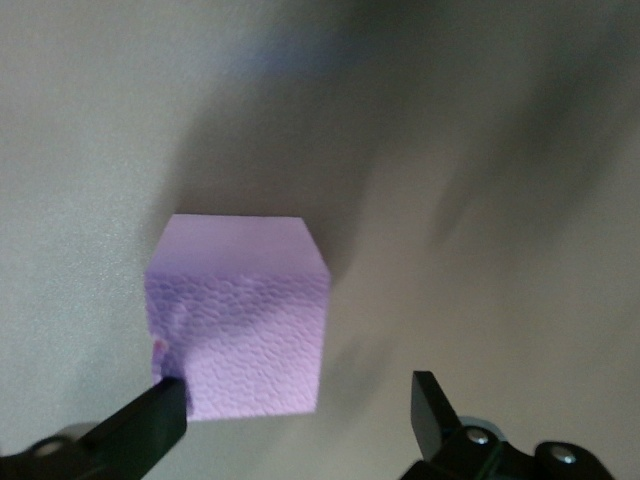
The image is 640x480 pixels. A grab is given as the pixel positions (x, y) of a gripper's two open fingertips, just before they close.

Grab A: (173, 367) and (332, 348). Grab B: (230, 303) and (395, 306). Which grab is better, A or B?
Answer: A

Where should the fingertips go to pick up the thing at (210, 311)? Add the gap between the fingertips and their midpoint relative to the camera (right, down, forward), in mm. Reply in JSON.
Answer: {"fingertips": [[135, 308], [336, 305]], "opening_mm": 81, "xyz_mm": [-34, 26, 161]}

